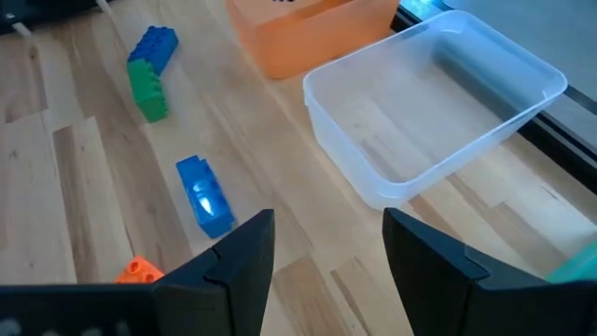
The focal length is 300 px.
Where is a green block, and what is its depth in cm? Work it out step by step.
Position in the image: (145, 84)
Endpoints: (138, 60), (156, 121)
Size in pixels = √((156 − 138)² + (121 − 60)²) = 64 px
Real size ≈ 7.0 cm
Distance = focal length × real size / size in pixels = 300 × 7.0 / 64 = 32.8 cm
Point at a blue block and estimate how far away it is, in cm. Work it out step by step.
Position in the image: (215, 216)
Endpoints: (190, 203), (220, 189)
Size in pixels = √((220 − 190)² + (203 − 189)²) = 33 px
Real size ≈ 2.5 cm
Distance = focal length × real size / size in pixels = 300 × 2.5 / 33 = 22.7 cm
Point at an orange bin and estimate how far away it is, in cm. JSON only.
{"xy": [297, 33], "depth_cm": 30.0}
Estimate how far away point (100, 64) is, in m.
0.368
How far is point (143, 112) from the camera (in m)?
0.304
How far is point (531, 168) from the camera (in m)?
0.273
